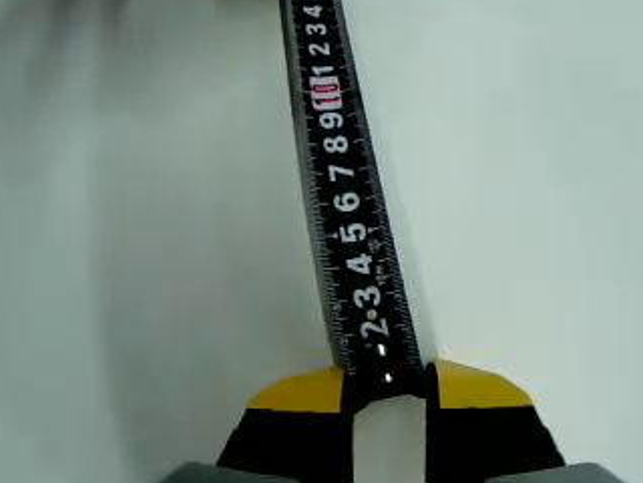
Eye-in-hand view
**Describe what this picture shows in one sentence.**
A black measuring tape with white numbers lies across a plain pale surface, with its near end between the yellow and black jaws of a gripper.

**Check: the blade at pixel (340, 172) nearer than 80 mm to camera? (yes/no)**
No.

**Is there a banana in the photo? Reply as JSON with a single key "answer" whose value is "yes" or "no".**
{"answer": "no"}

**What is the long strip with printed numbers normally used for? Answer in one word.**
Measuring

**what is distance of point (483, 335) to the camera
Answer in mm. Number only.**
128

